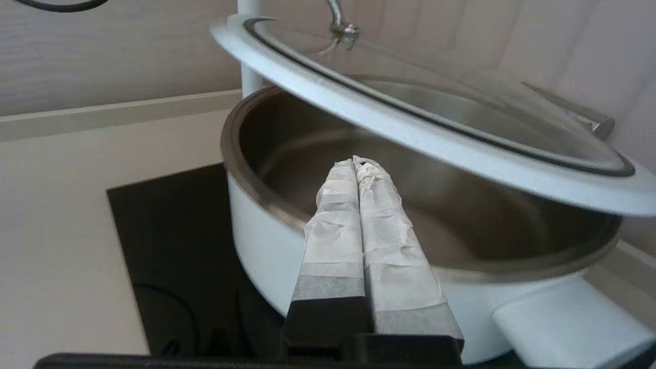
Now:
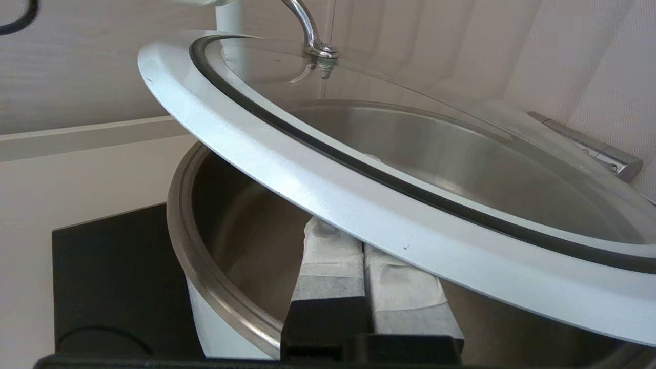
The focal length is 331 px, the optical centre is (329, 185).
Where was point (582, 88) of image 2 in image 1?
[566, 60]
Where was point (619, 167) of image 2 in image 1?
[594, 125]
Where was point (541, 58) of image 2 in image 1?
[531, 34]
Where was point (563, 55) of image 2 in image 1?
[550, 30]
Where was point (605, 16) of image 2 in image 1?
out of view
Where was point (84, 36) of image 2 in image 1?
[116, 21]
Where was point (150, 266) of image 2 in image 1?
[195, 217]
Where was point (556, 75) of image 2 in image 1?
[543, 49]
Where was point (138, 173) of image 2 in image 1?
[170, 144]
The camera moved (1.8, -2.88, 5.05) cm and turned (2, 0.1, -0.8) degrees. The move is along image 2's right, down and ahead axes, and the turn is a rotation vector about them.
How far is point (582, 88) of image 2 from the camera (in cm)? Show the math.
In image 1: (566, 60)
Lens distortion: small
With the camera's turn undone = (566, 60) rotated by (-2, -0.1, 0.8) degrees = (564, 76)
Disparity in x = 564 - 582 = -18 px
Pixels from centre = 564 - 329 = 235 px
Depth = (focal length × move right - pixels from centre × move ahead) / disparity = (331 × 1.8 - 235 × 5.05) / (-18) = (595.8 - 1186.75) / (-18) = -590.95 / (-18) = 32.8 cm
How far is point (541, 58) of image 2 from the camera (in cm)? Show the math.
In image 1: (531, 34)
Lens distortion: small
With the camera's turn undone = (531, 34) rotated by (-2, -0.1, 0.8) degrees = (529, 51)
Disparity in x = 529 - 541 = -12 px
Pixels from centre = 529 - 329 = 200 px
Depth = (focal length × move right - pixels from centre × move ahead) / disparity = (331 × 1.8 - 200 × 5.05) / (-12) = (595.8 - 1010) / (-12) = -414.2 / (-12) = 34.5 cm
